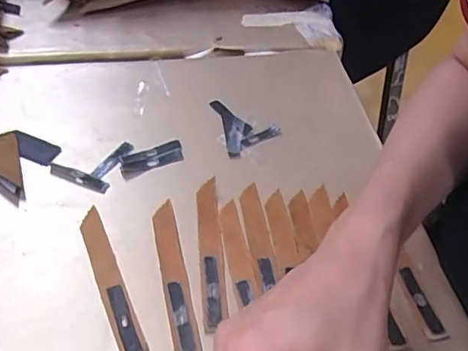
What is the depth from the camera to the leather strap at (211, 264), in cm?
38.5
